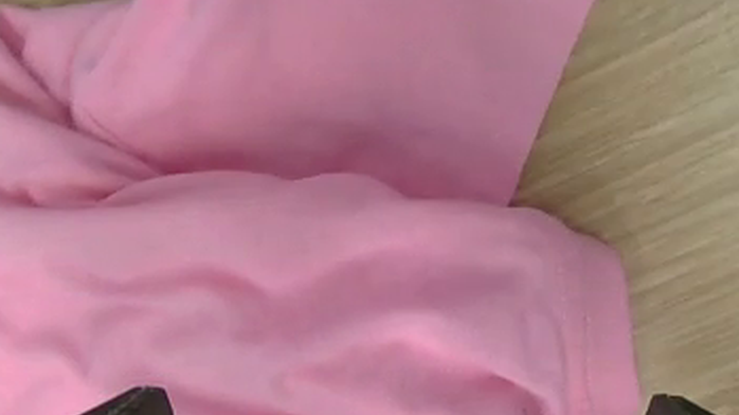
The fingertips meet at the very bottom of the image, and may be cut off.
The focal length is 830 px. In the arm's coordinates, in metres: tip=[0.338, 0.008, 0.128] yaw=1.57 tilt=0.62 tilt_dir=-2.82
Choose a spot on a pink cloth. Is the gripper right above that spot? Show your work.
Pink cloth: at (223, 187)
Where the gripper would land: (484, 271)
Gap right in the image: about -0.081 m
Gap up in the image: about 0.023 m
Image right, in the arm's axes = (cos(yaw), sin(yaw)) = (cos(1.57), sin(1.57)) = (0.001, 1.000)
Image up, in the arm's axes = (-sin(yaw), cos(yaw)) = (-1.000, 0.001)
Move = gap right * image right + gap up * image up = -0.081 * (0.001, 1.000) + 0.023 * (-1.000, 0.001) = (-0.023, -0.081) m
New position = tip + move = (0.338, 0.008) + (-0.023, -0.081) = (0.315, -0.073) m
Distance to move = sqrt((-0.023)^2 + (-0.081)^2) = 0.084 m
Lined up (within 0.02 m)? 0.084 >= 0.02, so no
